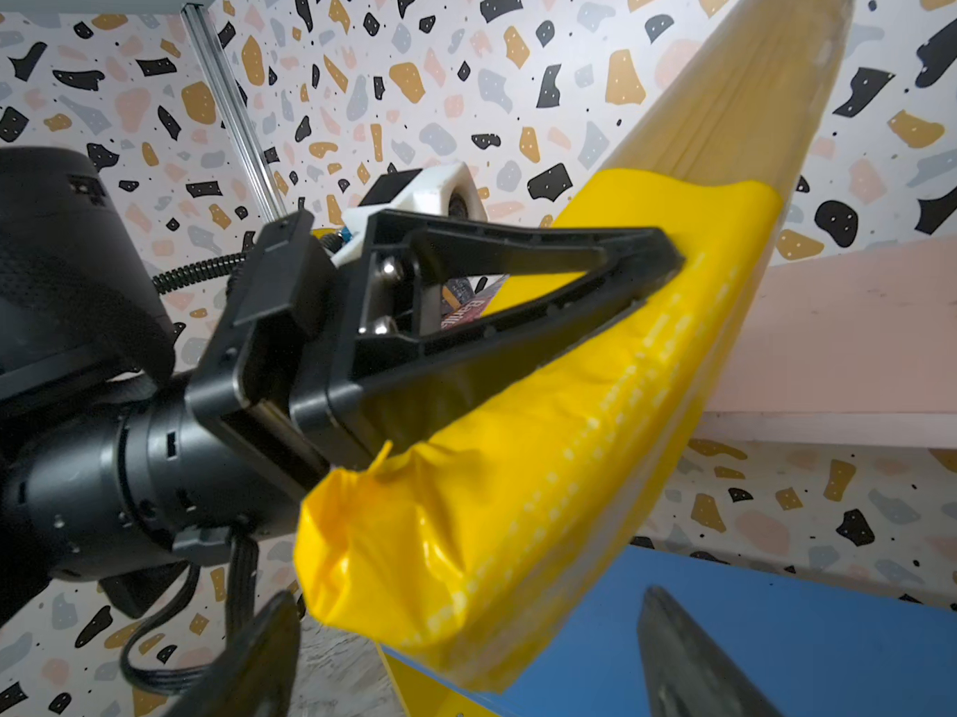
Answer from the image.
Poking the blue board at <899, 681> so it moves away from the image's vertical centre line: right or left side?
left
A crop window starts centred on the image; to bring it closer to the blue board at <899, 681>, should it slide right or left?
right
